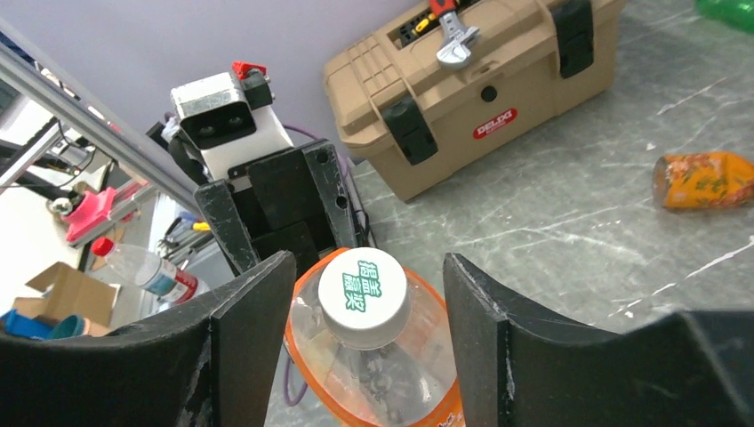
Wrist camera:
If the orange bottle at (705, 180) were moved to exactly where the white cap at (364, 300) is, would it look bigger in the photo?
=> yes
From the camera's view, is it untrue that the orange bottle at (705, 180) is not to the left of the white cap at (364, 300)?
=> no
With x increasing to the right across the image, is the x-coordinate of the white cap at (364, 300) greater than that of the orange bottle at (705, 180)?
=> no
Would the orange bottle at (705, 180) need a longer hook than the white cap at (364, 300) to pull it in to the camera?
=> yes
